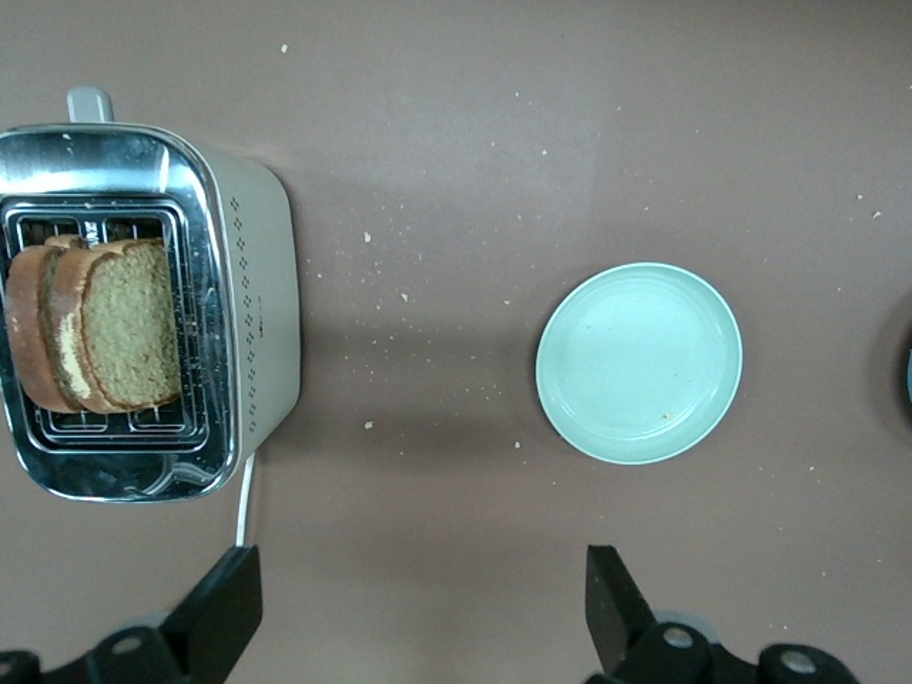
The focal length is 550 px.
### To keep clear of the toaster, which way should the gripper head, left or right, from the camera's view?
Right

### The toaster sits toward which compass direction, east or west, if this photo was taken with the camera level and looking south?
East

